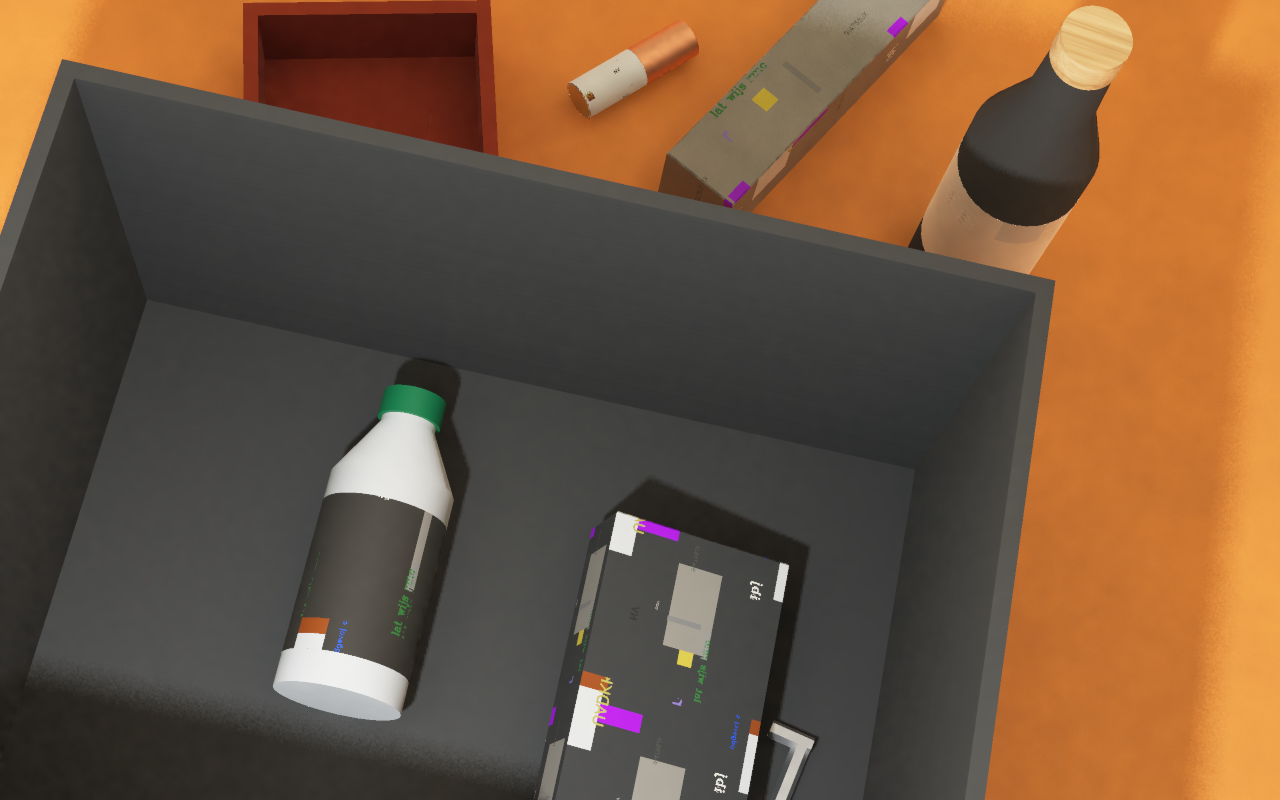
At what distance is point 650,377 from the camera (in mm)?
964

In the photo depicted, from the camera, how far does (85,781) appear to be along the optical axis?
3.003ft

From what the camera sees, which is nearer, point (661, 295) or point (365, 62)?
point (661, 295)

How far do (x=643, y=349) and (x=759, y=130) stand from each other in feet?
0.494

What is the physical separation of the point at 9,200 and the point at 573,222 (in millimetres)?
343

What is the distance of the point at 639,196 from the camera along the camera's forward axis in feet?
2.632

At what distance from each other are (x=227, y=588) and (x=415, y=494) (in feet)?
0.351

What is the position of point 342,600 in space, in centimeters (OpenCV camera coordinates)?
(-13.1, 8.8, 89.7)

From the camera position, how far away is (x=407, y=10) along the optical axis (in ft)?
3.349

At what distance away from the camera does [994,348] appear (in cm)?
85.9

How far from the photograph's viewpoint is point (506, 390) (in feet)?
3.282

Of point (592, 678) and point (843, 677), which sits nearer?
point (592, 678)

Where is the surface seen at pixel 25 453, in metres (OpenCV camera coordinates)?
(-0.254, 0.022, 0.845)

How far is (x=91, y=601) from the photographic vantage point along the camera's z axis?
94.4 centimetres

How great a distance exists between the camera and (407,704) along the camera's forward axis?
941 mm

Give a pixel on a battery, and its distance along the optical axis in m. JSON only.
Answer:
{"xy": [633, 68], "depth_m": 1.051}

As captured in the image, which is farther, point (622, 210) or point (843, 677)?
point (843, 677)

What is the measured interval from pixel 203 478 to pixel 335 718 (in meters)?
0.133
